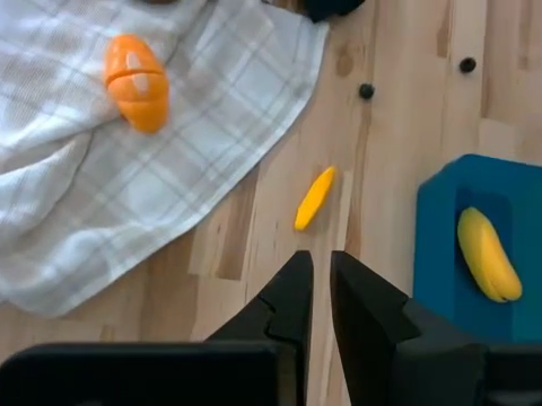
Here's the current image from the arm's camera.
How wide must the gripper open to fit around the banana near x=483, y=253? 3.5cm
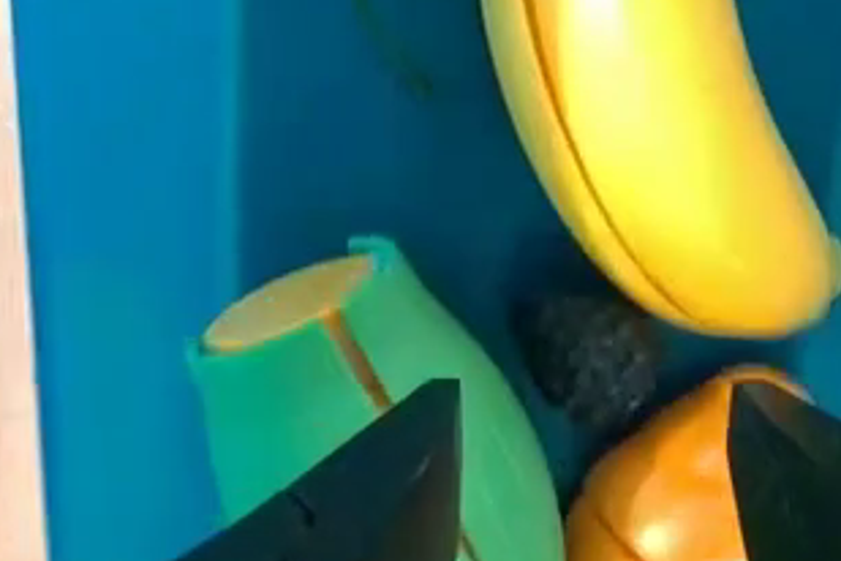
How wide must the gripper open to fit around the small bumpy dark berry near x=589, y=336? 2.4cm
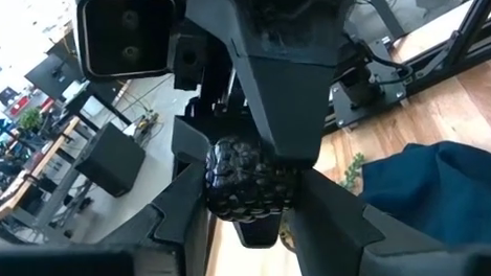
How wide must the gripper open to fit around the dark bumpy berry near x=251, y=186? 2.4cm
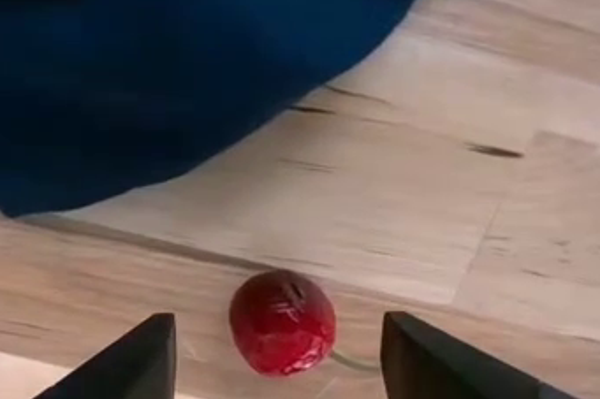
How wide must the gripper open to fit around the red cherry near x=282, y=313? 2.2cm
